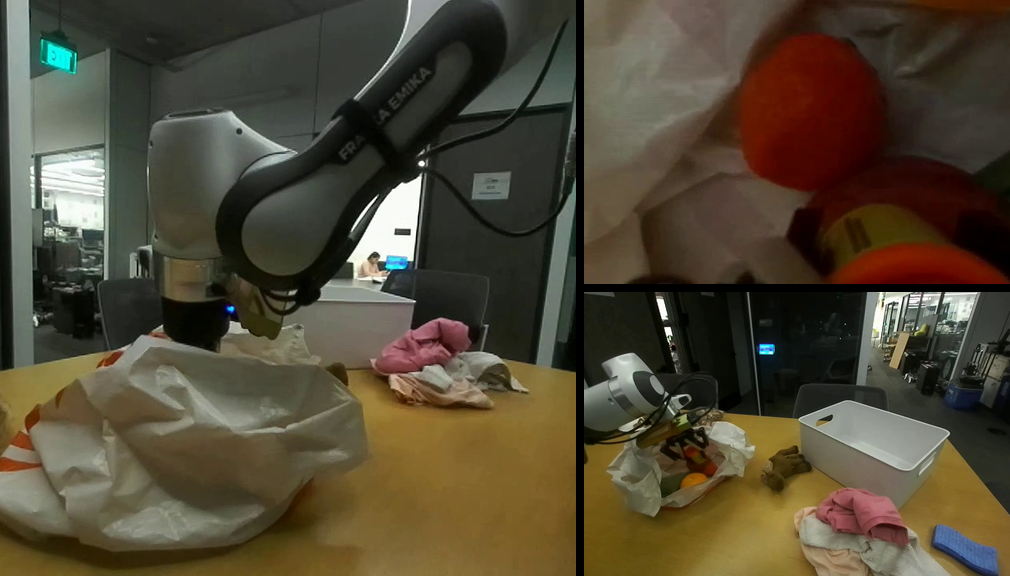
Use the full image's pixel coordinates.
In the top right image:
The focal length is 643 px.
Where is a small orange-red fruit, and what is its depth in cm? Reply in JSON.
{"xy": [811, 110], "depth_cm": 18.8}
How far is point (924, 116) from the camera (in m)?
0.212
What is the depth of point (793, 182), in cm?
20.0
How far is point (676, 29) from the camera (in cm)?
19.7
